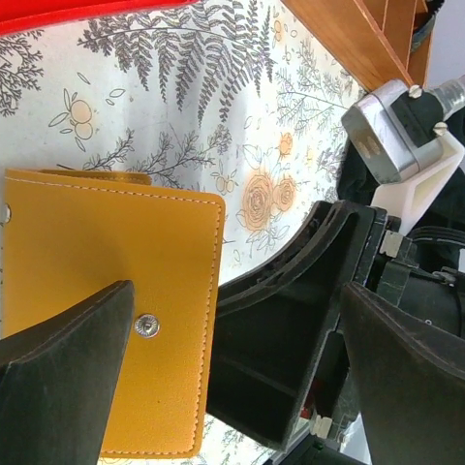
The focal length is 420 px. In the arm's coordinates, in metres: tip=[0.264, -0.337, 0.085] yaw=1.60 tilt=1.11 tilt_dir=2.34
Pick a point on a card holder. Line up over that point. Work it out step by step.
Card holder: at (103, 230)
Spot straight below the gripper: (215, 284)
Error right in the picture ≈ -0.027 m
Error up in the picture ≈ 0.022 m
Picture right, in the arm's axes = (cos(yaw), sin(yaw)) = (cos(1.60), sin(1.60)) = (-0.029, 1.000)
Picture up, in the arm's axes = (-sin(yaw), cos(yaw)) = (-1.000, -0.029)
Move = error right × picture right + error up × picture up = -0.027 × (-0.029, 1.000) + 0.022 × (-1.000, -0.029) = (-0.021, -0.028) m
Target = tip + move = (0.264, -0.337) + (-0.021, -0.028) = (0.243, -0.365) m
Length of the move = √((-0.021)² + (-0.028)²) = 0.035 m
Lined up before the move (within 0.02 m)? 0.035 ≥ 0.02, so no
